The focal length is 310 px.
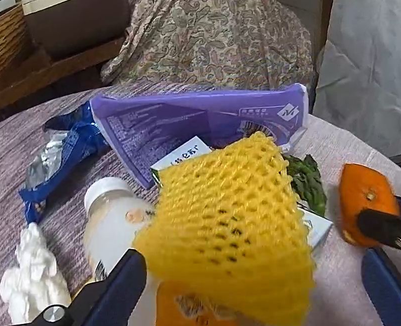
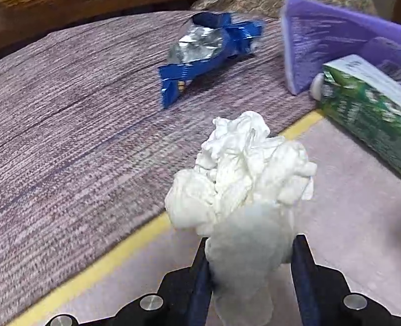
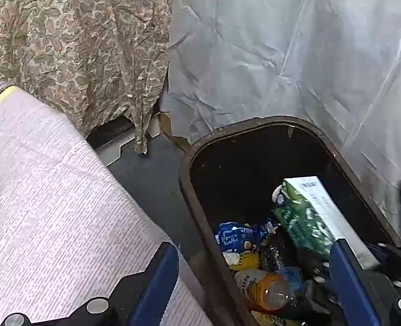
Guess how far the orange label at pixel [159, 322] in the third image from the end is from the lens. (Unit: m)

About 0.121 m

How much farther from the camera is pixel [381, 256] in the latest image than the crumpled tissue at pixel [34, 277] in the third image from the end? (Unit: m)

0.061 m

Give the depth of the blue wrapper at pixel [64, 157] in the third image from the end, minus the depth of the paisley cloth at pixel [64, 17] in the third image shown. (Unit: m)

-0.327 m

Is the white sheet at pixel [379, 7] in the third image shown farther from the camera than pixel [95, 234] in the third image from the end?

Yep

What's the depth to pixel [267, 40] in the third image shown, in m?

About 0.451 m

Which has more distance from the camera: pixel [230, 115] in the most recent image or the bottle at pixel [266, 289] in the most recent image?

Pixel [230, 115] in the most recent image

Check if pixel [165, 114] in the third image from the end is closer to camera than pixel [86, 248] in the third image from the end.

Nope

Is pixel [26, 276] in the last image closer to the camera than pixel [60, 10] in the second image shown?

Yep

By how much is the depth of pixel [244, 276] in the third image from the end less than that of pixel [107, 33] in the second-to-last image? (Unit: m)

0.260 m

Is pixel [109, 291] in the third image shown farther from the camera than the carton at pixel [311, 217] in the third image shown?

Nope

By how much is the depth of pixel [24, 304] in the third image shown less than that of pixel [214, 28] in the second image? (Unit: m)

0.159 m

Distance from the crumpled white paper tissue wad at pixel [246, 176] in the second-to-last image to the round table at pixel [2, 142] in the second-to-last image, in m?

About 0.249 m

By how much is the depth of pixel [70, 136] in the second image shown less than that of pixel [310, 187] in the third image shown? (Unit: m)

0.048 m

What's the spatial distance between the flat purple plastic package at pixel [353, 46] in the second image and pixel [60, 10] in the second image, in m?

About 0.578 m

